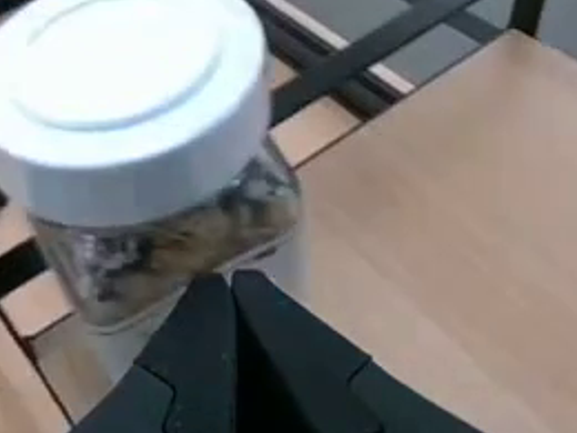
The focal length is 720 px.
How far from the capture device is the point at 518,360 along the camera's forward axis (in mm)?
191

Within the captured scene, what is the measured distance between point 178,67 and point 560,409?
0.130 meters

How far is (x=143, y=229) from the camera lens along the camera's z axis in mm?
103

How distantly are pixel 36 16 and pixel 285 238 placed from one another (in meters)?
0.054

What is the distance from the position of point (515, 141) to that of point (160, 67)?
16.2 cm

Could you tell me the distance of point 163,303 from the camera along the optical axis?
11.3 centimetres

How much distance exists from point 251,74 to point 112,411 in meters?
0.054

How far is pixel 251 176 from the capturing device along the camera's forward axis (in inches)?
4.38

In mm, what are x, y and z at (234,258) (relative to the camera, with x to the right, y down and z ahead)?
(-9, 7, 117)

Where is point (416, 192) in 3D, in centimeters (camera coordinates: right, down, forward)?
(3.7, -0.8, 22.6)

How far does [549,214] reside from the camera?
0.717 feet

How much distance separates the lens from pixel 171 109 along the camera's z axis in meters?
0.097

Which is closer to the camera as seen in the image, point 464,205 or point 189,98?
point 189,98

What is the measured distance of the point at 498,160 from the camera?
0.232 metres

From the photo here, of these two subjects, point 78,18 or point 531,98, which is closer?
point 78,18

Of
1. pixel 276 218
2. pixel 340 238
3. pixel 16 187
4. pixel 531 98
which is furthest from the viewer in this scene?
pixel 531 98

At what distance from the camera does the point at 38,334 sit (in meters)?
0.190
